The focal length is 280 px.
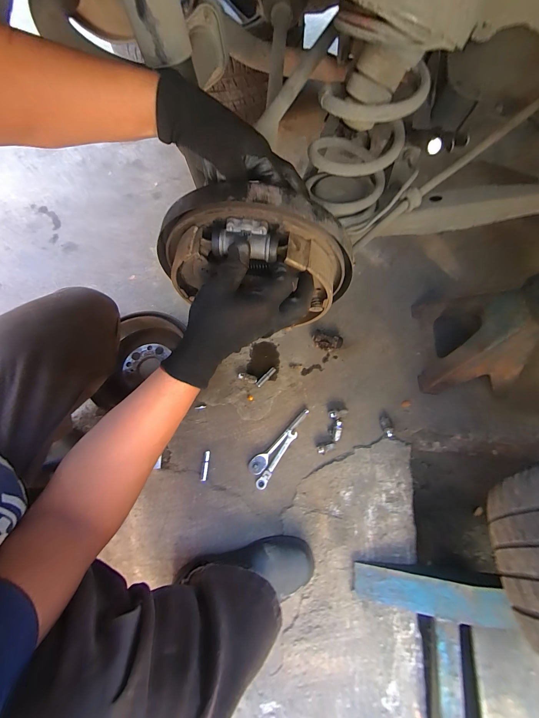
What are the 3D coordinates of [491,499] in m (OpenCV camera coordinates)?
(0.321, 0.203, 0.405)

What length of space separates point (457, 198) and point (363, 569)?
2.351 ft

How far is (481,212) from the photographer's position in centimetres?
44.5

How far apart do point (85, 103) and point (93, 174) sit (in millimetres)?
954

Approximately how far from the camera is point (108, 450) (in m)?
0.288

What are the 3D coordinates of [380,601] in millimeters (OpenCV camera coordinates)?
(223, 490, 565)

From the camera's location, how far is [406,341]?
2.596ft

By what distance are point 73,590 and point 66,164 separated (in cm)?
133.0

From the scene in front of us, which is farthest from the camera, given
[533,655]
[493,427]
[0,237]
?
[0,237]

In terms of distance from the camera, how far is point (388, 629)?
569 millimetres

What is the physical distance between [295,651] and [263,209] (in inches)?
30.85

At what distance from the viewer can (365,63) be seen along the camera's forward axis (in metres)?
0.307

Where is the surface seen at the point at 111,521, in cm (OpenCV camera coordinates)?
(-15.8, 16.4, 28.1)

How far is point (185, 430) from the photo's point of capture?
0.693 m

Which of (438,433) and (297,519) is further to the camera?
(438,433)

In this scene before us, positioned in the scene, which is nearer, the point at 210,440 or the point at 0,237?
the point at 210,440

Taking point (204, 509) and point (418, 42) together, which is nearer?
point (418, 42)

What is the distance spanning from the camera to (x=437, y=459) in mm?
750

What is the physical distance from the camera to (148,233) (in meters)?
0.890

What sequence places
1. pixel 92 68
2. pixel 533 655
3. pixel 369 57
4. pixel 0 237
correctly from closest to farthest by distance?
pixel 92 68, pixel 369 57, pixel 533 655, pixel 0 237

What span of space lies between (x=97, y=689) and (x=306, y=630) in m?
0.552

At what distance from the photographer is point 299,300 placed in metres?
0.328

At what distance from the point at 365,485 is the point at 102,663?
589 mm
